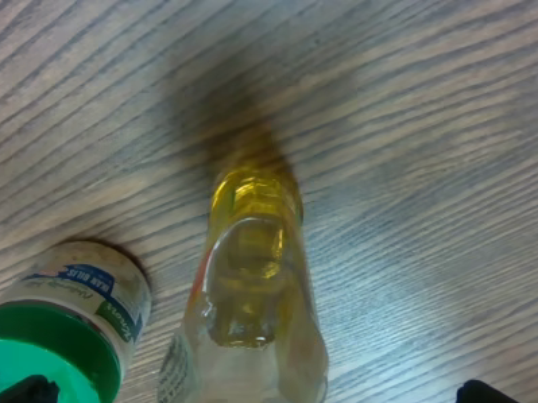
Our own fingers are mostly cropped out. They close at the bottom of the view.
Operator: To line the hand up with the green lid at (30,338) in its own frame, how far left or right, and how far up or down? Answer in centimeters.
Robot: Left 8.8 centimeters / down 2.9 centimeters.
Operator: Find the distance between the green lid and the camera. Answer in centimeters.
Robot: Around 16.0 centimeters.
